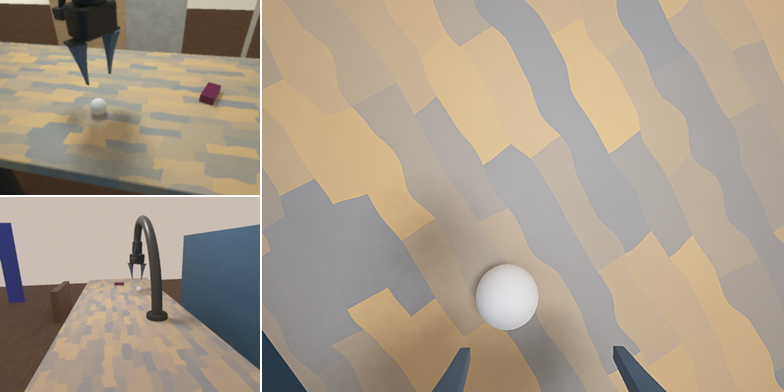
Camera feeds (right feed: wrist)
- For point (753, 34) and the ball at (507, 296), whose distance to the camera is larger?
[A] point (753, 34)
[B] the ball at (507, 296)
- A
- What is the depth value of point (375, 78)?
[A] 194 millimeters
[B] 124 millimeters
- A
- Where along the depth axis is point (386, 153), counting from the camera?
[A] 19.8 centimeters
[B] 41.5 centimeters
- A
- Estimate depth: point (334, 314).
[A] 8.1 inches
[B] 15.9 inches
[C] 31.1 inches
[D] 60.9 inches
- A
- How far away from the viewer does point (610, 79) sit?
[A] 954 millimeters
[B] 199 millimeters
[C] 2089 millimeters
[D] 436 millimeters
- B
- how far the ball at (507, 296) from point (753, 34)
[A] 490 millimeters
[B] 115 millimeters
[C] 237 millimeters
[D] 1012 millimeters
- C
